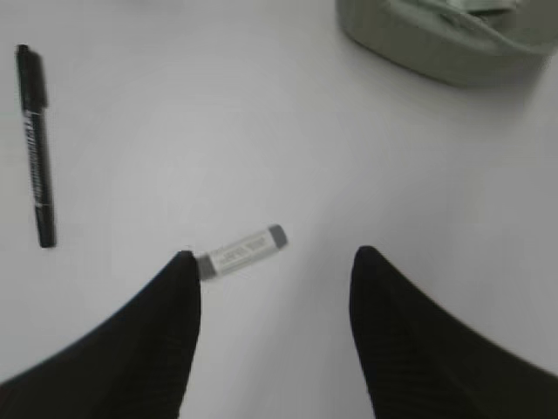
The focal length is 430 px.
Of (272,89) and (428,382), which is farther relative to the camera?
(272,89)

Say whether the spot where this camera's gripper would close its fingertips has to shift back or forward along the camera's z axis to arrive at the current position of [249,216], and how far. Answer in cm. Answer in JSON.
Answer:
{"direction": "forward", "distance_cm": 17.5}

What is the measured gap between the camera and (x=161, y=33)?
30.9 centimetres

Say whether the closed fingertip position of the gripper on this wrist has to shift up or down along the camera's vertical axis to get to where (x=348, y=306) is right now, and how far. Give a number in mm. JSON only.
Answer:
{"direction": "down", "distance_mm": 52}

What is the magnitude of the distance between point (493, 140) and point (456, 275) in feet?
0.331

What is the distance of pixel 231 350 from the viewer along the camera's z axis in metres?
0.285

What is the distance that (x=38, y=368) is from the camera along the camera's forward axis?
0.223 ft

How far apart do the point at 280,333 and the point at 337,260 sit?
0.063 metres

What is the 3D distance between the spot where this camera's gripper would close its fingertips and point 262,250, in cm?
16.5

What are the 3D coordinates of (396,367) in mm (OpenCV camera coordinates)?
(23, 34, 84)

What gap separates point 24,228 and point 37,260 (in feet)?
0.076

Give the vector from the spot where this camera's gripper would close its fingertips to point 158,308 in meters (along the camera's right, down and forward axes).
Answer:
(-0.024, -0.002, -0.034)

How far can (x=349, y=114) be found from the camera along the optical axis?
1.011 feet

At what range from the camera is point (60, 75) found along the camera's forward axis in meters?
0.301

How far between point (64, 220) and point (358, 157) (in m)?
0.206

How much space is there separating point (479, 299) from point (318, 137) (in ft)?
0.517

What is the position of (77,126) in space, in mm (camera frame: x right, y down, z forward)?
(-141, -47, 298)

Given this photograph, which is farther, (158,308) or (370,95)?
(370,95)

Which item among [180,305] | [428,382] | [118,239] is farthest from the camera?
[118,239]

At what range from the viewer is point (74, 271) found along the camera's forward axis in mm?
286

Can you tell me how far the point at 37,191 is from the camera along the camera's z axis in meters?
0.284

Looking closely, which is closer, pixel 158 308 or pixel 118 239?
pixel 158 308

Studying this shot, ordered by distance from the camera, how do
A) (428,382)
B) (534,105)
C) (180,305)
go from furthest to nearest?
(534,105)
(180,305)
(428,382)

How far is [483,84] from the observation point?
0.312m

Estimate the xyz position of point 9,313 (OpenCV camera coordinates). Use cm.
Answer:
(-17.7, 7.8, 28.1)

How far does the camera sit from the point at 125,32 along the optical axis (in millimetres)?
308

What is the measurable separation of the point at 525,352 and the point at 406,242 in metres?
0.109
